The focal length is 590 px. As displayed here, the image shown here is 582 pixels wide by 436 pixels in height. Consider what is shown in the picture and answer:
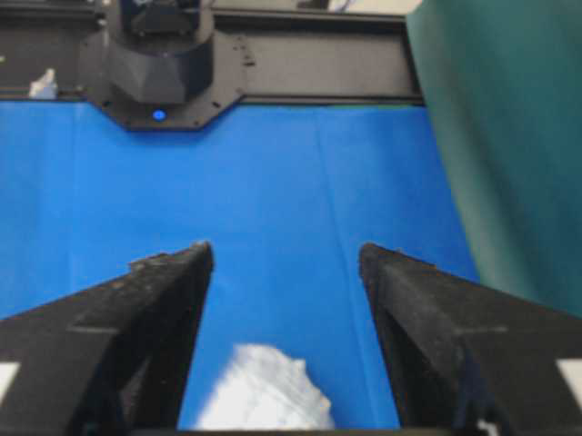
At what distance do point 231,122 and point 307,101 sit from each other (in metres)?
0.106

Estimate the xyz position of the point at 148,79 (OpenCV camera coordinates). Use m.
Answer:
(-0.154, -0.164, 0.657)

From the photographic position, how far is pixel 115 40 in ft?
2.099

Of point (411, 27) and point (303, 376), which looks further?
point (411, 27)

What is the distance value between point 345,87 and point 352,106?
0.034 m

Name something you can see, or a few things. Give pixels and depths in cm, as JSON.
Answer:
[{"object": "towel", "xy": [268, 400], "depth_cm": 54.4}]

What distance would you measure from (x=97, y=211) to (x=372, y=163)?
0.322 meters

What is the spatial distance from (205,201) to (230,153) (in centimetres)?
7.4

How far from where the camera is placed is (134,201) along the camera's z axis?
0.631 metres

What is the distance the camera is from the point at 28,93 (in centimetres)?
68.2

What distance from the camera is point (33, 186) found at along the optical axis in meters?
0.620

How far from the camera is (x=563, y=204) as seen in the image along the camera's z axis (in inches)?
21.80

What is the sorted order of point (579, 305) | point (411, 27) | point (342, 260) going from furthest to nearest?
point (411, 27) > point (342, 260) > point (579, 305)

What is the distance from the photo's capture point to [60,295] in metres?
0.562

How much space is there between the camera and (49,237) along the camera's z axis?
0.592 metres

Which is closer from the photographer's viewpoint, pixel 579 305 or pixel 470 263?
pixel 579 305

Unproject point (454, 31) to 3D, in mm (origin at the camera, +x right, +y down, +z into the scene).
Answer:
(211, -248, 747)

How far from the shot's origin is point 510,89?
0.634m
